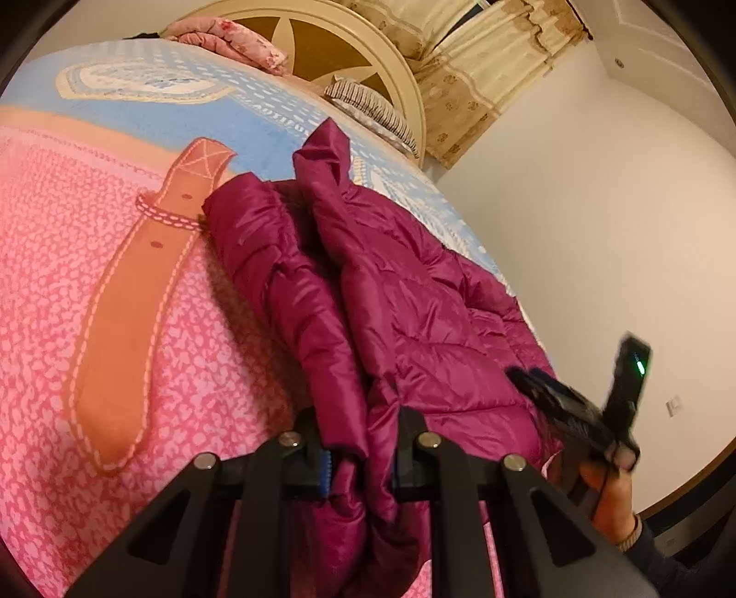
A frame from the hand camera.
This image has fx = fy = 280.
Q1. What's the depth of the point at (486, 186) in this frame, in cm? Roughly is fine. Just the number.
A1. 189

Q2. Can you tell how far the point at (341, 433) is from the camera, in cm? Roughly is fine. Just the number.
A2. 8

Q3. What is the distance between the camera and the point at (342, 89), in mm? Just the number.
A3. 1061

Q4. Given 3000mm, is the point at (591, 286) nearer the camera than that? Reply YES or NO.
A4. YES

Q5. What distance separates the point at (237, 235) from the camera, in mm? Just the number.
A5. 122

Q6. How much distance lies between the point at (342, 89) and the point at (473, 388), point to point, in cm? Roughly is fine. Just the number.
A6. 146

